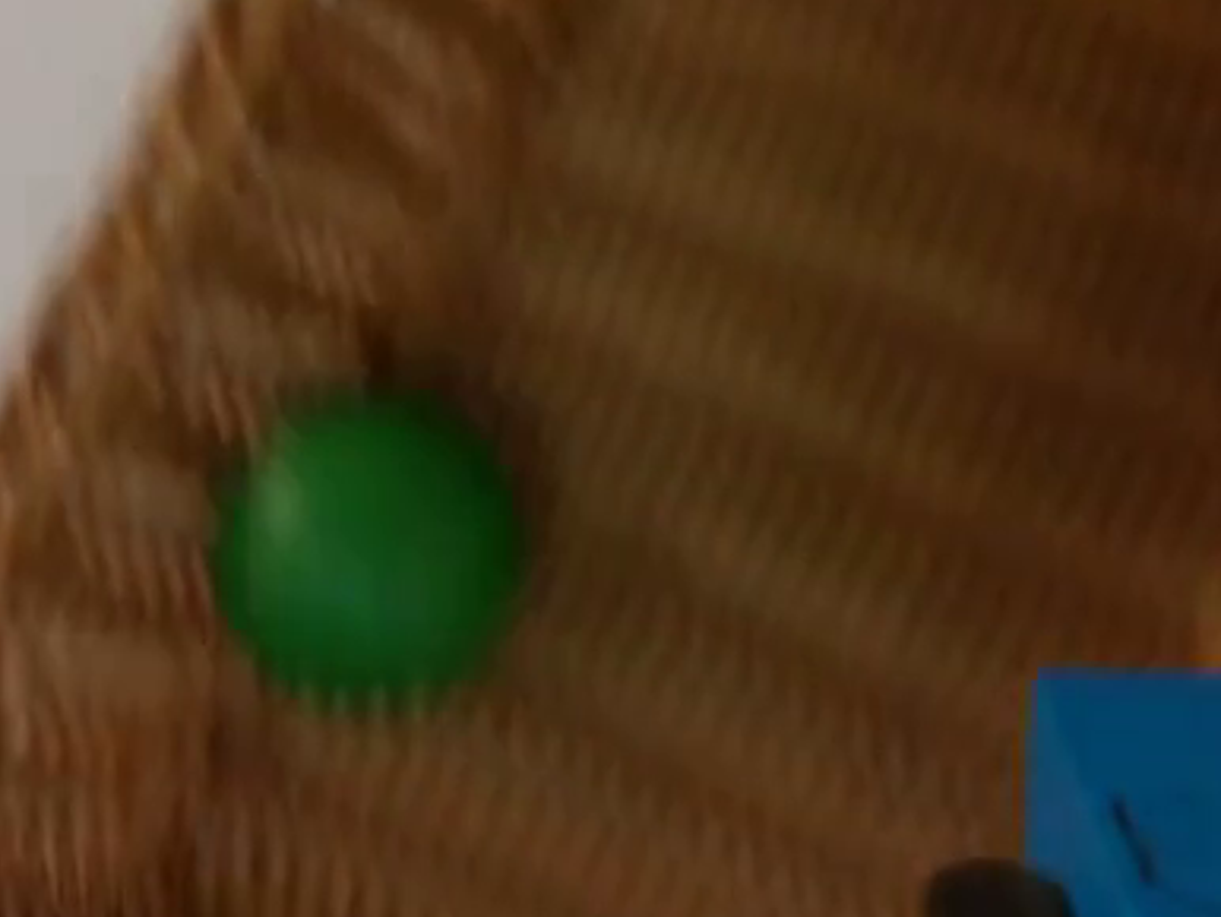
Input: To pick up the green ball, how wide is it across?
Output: Around 44 millimetres, I'd say.
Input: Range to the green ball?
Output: The camera is 261 millimetres from the green ball.
